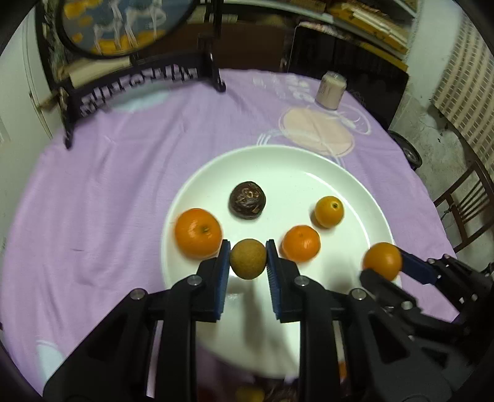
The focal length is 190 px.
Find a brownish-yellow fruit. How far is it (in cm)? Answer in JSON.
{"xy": [247, 259], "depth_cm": 10.7}
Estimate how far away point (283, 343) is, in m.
0.13
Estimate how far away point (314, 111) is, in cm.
38.9
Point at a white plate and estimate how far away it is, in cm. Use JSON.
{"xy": [364, 198], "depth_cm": 21.7}
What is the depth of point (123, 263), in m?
0.16
